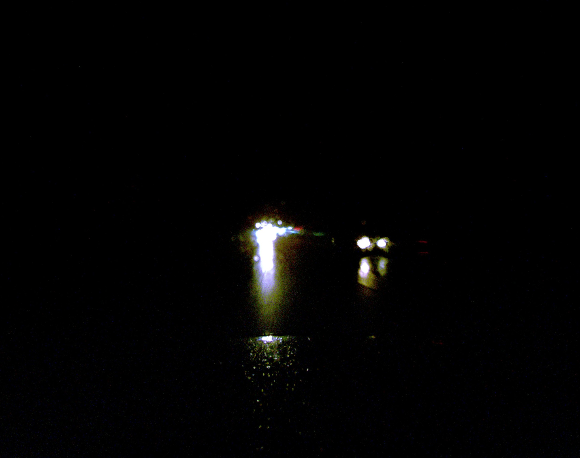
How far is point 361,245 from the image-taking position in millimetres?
13522

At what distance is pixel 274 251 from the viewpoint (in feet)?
49.5

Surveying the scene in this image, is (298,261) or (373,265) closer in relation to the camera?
(373,265)

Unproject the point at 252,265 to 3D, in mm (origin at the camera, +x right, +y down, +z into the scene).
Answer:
(-1843, 1631, 9680)

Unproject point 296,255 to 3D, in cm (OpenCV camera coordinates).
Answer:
(33, 150, 1271)

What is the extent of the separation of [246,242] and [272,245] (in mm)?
4512

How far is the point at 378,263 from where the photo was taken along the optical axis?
980 centimetres

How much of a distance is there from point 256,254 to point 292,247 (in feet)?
17.3

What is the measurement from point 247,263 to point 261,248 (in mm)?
7179

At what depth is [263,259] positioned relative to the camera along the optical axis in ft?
37.8

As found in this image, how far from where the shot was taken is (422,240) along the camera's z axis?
16844 mm

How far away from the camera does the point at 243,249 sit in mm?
16753

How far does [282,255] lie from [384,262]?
585 centimetres

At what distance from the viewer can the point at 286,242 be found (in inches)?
924

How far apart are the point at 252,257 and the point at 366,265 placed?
21.4ft

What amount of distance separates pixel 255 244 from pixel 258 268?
12.8m

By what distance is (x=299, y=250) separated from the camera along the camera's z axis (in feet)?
50.2

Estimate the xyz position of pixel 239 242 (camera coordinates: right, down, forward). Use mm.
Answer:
(-5741, 1239, 22476)

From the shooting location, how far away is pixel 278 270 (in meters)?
8.31
